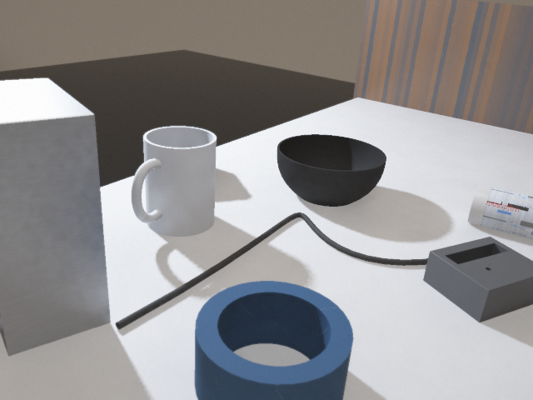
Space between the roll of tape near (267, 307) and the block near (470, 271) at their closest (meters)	0.144 m
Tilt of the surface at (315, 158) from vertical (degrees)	27°
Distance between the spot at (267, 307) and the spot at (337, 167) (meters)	0.362 m
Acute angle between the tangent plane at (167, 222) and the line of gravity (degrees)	0°
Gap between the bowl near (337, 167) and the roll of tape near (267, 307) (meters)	0.221 m
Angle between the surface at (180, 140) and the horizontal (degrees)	90°
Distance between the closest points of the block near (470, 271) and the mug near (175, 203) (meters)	0.228 m
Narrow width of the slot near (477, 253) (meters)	0.016 m
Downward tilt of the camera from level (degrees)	25°
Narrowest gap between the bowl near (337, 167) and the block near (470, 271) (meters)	0.139 m
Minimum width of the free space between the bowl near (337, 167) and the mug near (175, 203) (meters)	0.095 m
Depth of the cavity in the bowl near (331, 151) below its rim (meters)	0.057 m
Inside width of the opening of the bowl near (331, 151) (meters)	0.132 m
